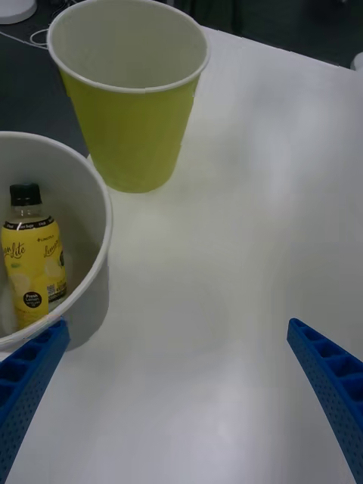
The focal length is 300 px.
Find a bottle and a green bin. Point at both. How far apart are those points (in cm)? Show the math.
Bottle: pixel (28, 261), depth: about 32.9 cm
Green bin: pixel (129, 129), depth: about 39.7 cm
Offset across the image: about 20.0 cm
Depth offset = 39.7 - 32.9 = 6.8 cm
Total distance = sqrt(offset across the image^2 + depth offset^2) = sqrt(20.0^2 + 6.8^2) = 21.1 cm
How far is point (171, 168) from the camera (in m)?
0.54
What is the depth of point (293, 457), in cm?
38.8
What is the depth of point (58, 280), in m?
0.36
